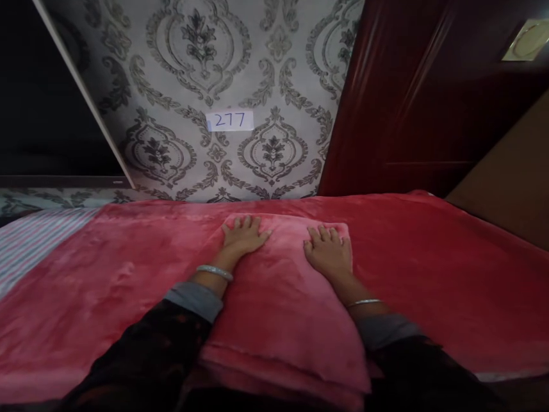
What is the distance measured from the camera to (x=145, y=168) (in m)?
0.62

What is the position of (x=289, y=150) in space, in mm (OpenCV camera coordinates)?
(47, -228, 650)

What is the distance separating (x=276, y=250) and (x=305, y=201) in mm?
339

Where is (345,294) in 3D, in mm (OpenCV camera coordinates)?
(122, 199, 367)

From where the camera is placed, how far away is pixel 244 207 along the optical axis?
2.233ft

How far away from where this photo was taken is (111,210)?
2.076ft

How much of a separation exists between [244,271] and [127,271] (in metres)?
0.27

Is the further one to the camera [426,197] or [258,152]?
[426,197]

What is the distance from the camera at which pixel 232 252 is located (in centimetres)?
40.7

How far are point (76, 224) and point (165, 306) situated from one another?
0.55 meters

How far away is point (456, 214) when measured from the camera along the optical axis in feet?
2.30

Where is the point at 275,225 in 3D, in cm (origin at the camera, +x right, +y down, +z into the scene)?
(0.2, 6.6, 52.8)

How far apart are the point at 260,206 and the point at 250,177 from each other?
134mm

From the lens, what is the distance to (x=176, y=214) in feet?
2.08

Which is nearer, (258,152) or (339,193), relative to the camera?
(258,152)

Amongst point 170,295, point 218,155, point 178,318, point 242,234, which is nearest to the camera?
point 178,318

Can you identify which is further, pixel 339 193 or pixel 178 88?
pixel 339 193

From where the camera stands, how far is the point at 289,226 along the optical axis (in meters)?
0.53

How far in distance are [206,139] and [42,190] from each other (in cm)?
61.4

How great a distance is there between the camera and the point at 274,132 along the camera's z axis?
1.976 feet

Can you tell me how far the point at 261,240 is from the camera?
0.46 metres

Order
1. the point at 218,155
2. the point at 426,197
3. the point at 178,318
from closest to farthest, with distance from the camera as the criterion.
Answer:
the point at 178,318 → the point at 218,155 → the point at 426,197

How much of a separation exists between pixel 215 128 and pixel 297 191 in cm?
39.4
